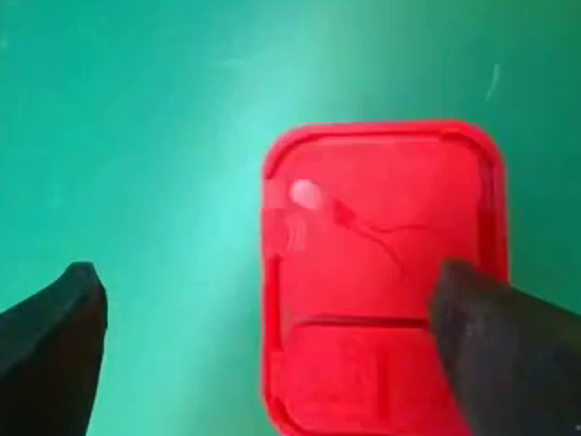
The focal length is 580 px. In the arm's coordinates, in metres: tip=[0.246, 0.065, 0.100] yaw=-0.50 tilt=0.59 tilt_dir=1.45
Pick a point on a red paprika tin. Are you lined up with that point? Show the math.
Red paprika tin: at (386, 286)
Going straight down, the gripper lands at: (273, 294)
Offset right in the image ≈ 0.022 m
Offset up in the image ≈ 0.002 m
Image right, in the arm's axes = (cos(yaw), sin(yaw)) = (cos(-0.50), sin(-0.50)) = (0.878, -0.479)
Image up, in the arm's axes = (-sin(yaw), cos(yaw)) = (0.479, 0.878)
Move = offset right × image right + offset up × image up = 0.022 × (0.878, -0.479) + 0.002 × (0.479, 0.878) = (0.020, -0.009) m
New position = tip + move = (0.246, 0.065) + (0.020, -0.009) = (0.266, 0.056) m
Length of the move = √(0.020² + (-0.009)²) = 0.022 m
Lined up (within 0.02 m)? 0.022 ≥ 0.02, so no
